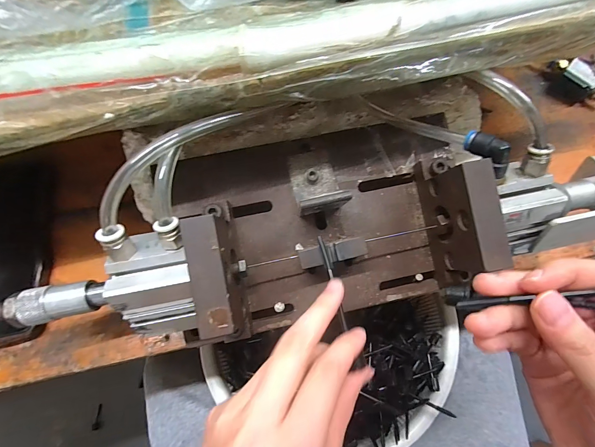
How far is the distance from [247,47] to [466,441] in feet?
1.463

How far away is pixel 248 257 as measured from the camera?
0.249 metres

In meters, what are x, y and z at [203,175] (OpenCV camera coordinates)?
(-0.072, -0.036, 0.249)

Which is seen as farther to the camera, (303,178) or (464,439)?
(464,439)

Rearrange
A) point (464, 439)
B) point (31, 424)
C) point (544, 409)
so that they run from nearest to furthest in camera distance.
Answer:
point (544, 409)
point (464, 439)
point (31, 424)

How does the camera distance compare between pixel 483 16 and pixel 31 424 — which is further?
pixel 31 424

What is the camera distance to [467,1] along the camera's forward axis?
0.182 meters

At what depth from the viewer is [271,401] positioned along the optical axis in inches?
5.29

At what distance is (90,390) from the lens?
0.900m

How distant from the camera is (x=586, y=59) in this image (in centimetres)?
32.6

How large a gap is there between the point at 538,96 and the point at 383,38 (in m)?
0.283

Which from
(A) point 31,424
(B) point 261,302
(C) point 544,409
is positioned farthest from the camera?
(A) point 31,424

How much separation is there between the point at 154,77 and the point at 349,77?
109 mm

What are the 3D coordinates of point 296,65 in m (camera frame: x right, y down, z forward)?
(0.000, -0.089, 0.181)

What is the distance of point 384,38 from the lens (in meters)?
0.180

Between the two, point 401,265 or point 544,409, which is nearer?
point 544,409

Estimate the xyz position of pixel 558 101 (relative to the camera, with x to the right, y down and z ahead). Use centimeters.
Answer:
(30.0, -13.9, 34.3)

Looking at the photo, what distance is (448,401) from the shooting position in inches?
15.00

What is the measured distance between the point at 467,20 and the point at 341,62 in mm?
79

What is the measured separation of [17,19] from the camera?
18.4 cm

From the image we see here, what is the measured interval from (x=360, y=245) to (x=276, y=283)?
7.6 centimetres

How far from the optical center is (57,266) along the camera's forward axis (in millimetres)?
293

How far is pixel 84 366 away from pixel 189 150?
0.199 meters
